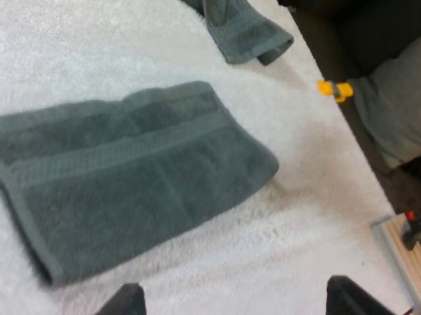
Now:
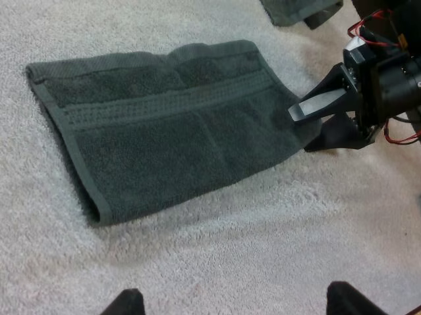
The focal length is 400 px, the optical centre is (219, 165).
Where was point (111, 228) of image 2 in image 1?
[64, 290]
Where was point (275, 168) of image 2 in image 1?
[234, 207]
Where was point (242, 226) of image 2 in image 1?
[203, 272]
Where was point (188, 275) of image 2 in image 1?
out of view
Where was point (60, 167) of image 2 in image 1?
[9, 227]
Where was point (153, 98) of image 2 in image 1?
[107, 146]
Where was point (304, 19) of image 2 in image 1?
[257, 56]
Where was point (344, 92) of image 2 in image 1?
moved
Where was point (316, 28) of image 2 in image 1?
[269, 64]
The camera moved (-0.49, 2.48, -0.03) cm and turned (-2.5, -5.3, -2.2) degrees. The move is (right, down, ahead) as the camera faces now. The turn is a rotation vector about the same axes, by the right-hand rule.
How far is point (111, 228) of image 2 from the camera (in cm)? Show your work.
Match in image 1: (64, 290)
Lens distortion: small
Corrected for the turn = (64, 290) rotated by (2.5, 5.3, 2.2) degrees = (103, 263)
Shift in y = 263 - 228 = 35 px
Pixels from centre = 263 - 165 = 98 px
Depth = (focal length * move down - pixels from centre * move ahead) / shift = (400 * 2.48 - 98 * (-0.03)) / 35 = (992 - (-2.94)) / 35 = 994.94 / 35 = 28.4 cm
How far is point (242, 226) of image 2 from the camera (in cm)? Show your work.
Match in image 1: (203, 272)
Lens distortion: small
Corrected for the turn = (203, 272) rotated by (2.5, 5.3, 2.2) degrees = (236, 254)
Shift in y = 254 - 226 = 28 px
Pixels from centre = 254 - 165 = 89 px
Depth = (focal length * move down - pixels from centre * move ahead) / shift = (400 * 2.48 - 89 * (-0.03)) / 28 = (992 - (-2.67)) / 28 = 994.67 / 28 = 35.5 cm
